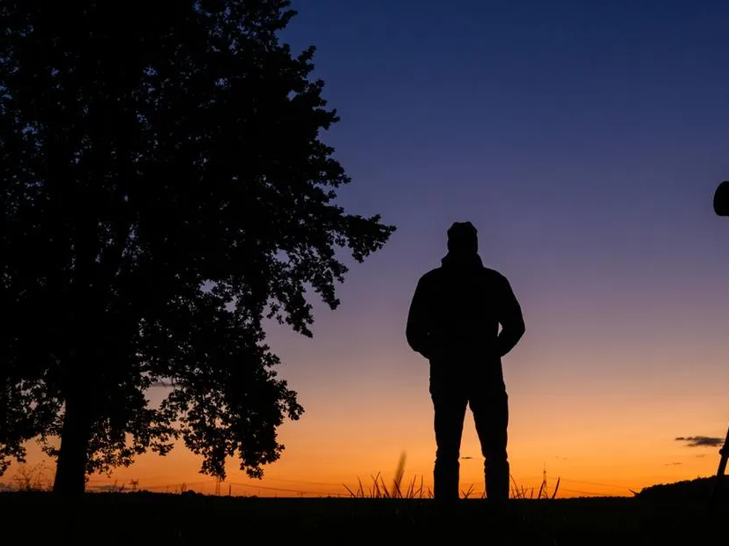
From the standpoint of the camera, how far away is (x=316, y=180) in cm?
1872

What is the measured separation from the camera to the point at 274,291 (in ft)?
62.2

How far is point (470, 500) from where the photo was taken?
5454mm

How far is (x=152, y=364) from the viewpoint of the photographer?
701 inches

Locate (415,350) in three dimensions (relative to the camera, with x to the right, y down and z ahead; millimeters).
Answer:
(484, 733, 7884)

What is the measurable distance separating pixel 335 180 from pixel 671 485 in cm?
955

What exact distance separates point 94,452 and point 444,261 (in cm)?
1491

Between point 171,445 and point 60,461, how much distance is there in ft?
11.1

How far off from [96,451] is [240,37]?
1056 cm

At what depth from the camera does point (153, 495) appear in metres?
13.8

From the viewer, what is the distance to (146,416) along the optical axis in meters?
18.8

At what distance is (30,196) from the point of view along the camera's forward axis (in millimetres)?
16595

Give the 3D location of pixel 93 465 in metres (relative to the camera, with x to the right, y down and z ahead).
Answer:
(-6.70, 4.76, 20.31)

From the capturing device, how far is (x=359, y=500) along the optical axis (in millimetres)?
5791

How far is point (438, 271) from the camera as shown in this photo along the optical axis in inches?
310

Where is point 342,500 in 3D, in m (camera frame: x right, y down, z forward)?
(-0.29, 2.96, 10.75)
